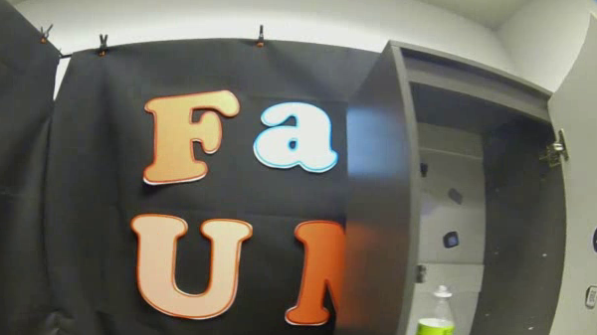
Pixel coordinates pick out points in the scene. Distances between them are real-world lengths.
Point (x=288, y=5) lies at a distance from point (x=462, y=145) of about 116 centimeters.
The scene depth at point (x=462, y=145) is 78 centimeters.
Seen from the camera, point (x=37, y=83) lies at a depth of 69 centimeters.
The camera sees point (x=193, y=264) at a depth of 77 centimeters.
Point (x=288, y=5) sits 143 centimeters from the camera.
